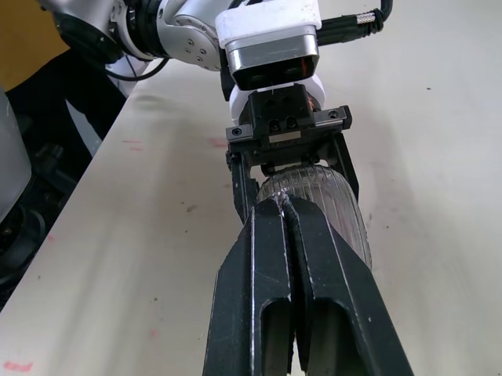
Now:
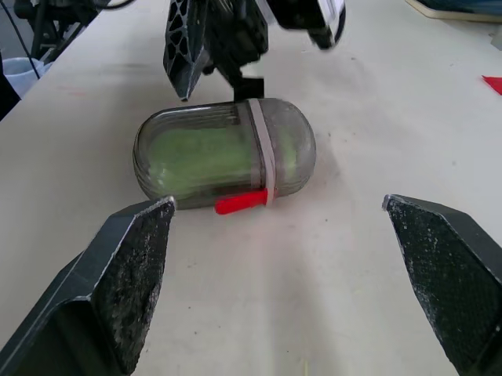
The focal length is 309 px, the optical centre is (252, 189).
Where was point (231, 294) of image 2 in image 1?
out of view
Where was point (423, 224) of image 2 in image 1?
on the gripper
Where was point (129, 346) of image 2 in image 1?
on the gripper
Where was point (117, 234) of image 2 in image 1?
on the gripper
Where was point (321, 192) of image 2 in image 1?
hidden
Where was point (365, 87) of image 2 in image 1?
[440, 123]
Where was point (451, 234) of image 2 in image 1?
on the gripper
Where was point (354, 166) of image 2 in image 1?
[390, 256]
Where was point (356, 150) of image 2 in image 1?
[400, 230]
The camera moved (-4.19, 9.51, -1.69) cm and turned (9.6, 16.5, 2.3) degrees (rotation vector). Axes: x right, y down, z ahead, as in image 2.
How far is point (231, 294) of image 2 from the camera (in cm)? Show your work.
In image 1: out of view, so can't triangulate
Depth ≈ 15.8 cm
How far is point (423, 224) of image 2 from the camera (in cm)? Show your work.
In image 1: it moves with the camera, so can't triangulate
Depth ≈ 8.2 cm
